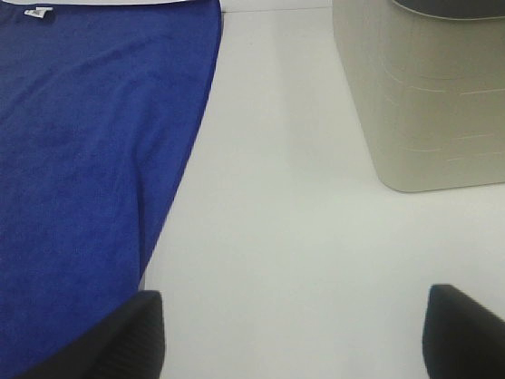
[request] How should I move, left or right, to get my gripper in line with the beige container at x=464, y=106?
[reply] right
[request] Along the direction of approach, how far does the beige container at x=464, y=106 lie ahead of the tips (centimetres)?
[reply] 25.4
